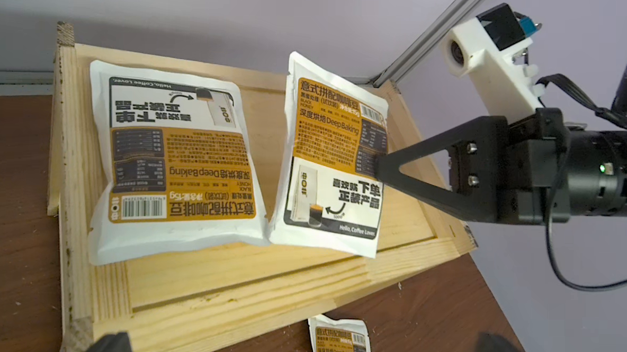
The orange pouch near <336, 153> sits 6.2 inches from the gripper's fingertips.
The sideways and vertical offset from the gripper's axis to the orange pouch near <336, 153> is 1.2 inches right and 1.4 inches down.
